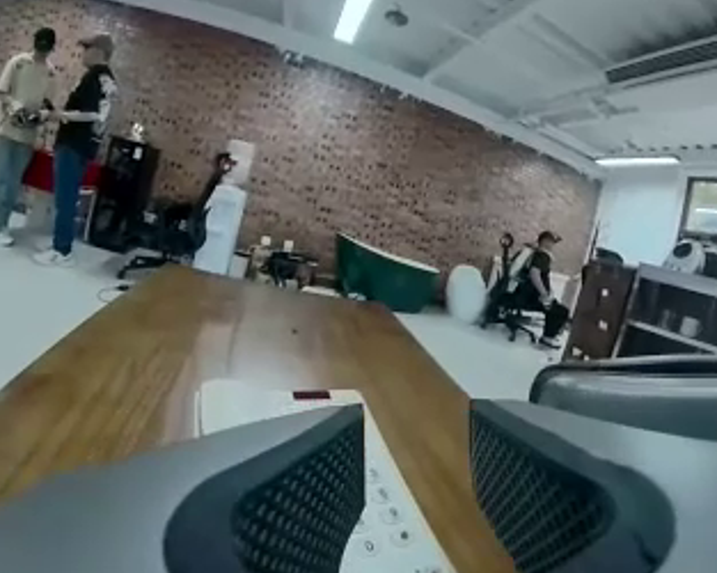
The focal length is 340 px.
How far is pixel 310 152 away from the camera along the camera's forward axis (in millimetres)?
3293

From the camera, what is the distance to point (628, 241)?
3746 millimetres

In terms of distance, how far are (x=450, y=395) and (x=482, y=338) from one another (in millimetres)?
2930

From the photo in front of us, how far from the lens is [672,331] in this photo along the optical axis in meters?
1.231

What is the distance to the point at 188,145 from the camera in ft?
9.971

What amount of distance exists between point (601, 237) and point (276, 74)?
184.92 inches

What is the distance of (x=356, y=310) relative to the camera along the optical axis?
0.879m

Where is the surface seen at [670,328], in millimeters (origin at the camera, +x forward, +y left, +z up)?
(1243, -1425, -266)

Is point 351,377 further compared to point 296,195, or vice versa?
point 296,195

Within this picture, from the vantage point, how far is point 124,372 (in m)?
0.403

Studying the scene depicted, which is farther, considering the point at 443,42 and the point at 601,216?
the point at 601,216

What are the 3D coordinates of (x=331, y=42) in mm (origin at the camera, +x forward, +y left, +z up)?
(3000, 359, 2466)

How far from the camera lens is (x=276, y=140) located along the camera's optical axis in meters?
3.198

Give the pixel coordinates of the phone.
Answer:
[374,526]

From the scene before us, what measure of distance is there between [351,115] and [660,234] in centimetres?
408.9

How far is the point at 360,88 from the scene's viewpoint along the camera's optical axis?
3.215 m

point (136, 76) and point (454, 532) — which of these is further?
point (136, 76)

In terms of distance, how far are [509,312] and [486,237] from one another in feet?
3.238
